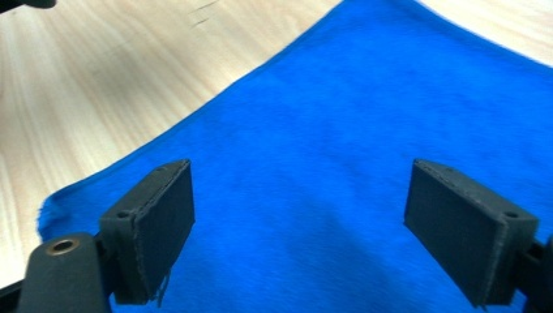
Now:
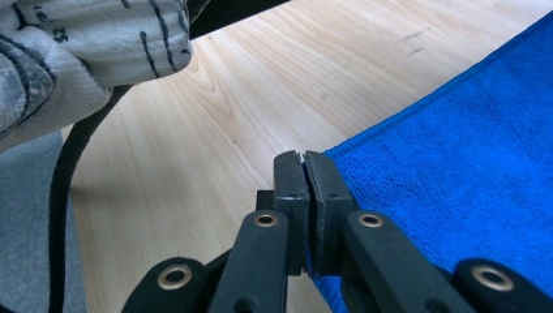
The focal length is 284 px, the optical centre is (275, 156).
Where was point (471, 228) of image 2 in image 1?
hidden
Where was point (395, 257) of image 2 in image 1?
on the gripper
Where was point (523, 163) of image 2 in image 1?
[233, 127]
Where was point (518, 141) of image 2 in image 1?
[238, 107]
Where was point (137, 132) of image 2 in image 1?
out of view
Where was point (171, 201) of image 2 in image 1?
out of view
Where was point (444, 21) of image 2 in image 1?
out of view
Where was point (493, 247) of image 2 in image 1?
hidden
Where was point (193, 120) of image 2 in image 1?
out of view
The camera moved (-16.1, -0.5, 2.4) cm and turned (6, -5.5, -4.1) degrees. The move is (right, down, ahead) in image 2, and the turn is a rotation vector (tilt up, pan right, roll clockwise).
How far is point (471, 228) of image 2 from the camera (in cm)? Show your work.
Same point in image 1: hidden, so can't triangulate
Depth ≈ 14.7 cm
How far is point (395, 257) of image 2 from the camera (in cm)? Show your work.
Same point in image 1: it moves with the camera, so can't triangulate
Depth ≈ 5.7 cm
